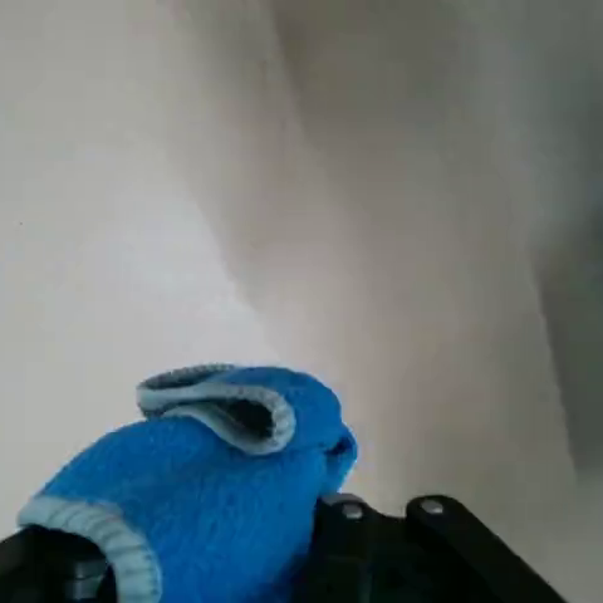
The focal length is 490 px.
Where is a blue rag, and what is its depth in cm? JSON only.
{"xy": [195, 496], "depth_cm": 9.6}
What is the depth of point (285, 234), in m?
0.360
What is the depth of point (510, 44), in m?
0.319
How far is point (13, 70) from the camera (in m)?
0.309
